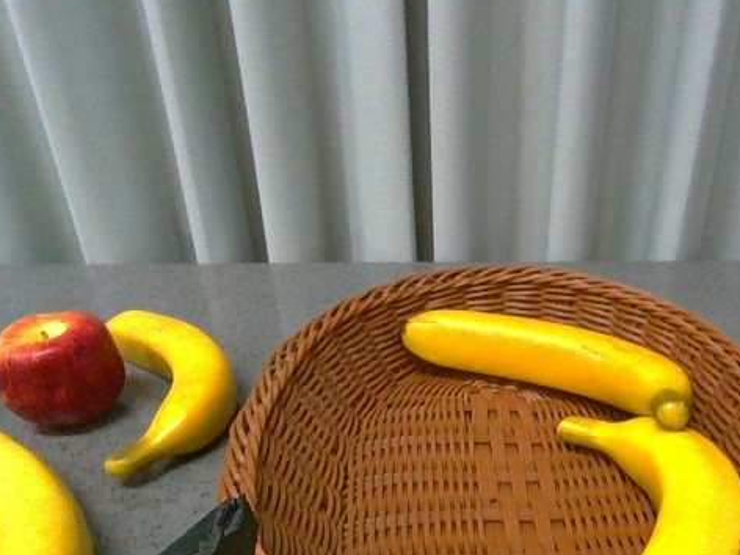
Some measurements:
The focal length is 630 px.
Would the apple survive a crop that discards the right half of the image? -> yes
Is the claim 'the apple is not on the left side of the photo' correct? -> no
